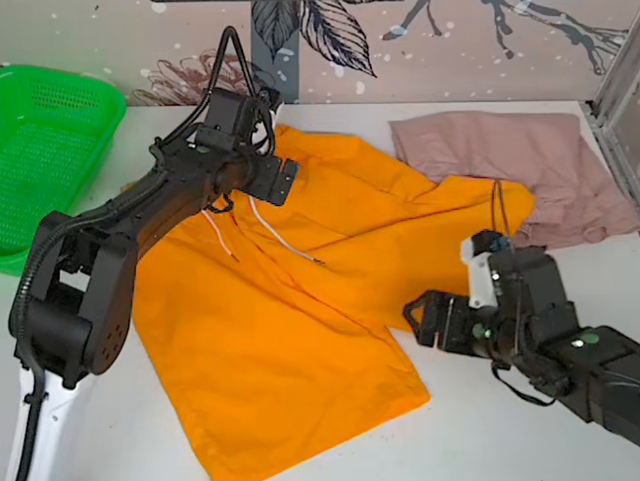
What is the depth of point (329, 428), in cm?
86.4
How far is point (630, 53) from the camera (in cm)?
115.1
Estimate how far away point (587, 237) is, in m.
1.038
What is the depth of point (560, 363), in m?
0.618
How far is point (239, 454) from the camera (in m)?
0.832
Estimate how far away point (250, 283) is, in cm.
98.3
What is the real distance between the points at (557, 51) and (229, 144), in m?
0.691
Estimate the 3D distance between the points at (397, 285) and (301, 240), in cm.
15.6
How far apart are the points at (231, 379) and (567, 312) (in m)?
0.437
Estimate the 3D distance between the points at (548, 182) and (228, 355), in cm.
58.4
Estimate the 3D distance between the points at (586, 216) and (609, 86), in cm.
29.4
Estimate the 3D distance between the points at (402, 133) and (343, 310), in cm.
35.5
